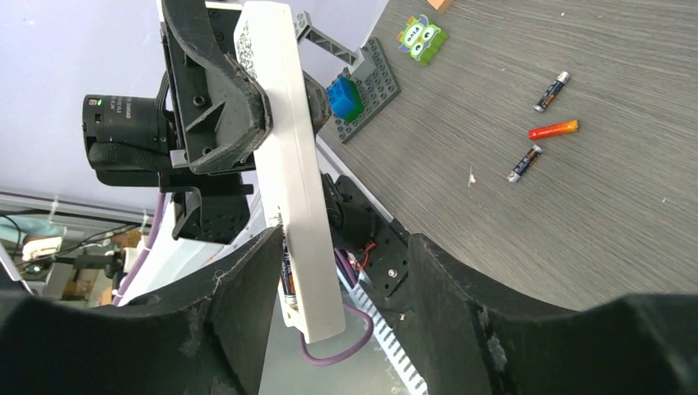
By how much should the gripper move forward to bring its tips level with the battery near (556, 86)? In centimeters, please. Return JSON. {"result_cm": 22.0}
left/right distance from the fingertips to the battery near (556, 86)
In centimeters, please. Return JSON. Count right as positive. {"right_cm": 20.1}
